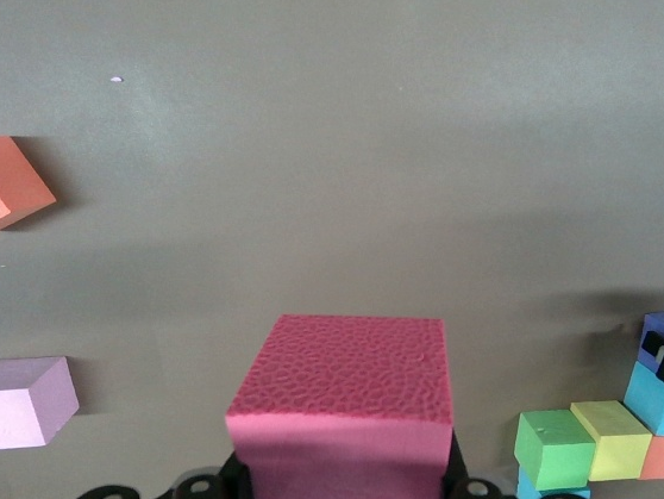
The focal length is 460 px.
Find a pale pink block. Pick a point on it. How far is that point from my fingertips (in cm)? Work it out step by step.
Where the fingertips would meet: pixel (352, 460), depth ≈ 16.4 cm
Pale pink block: pixel (33, 400), depth ≈ 39.7 cm
Forward = object depth − fingertip depth = 39.7 − 16.4 = 23.3 cm
Right of the fingertips ≈ -29.1 cm
Down from the fingertips ≈ 3.7 cm
Total distance = √(forward² + right² + down²) = √(23.3² + (-29.1)² + 3.7²) = 37.5 cm
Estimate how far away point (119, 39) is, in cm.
36.5
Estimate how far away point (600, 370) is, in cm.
53.0
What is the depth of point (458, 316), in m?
0.483
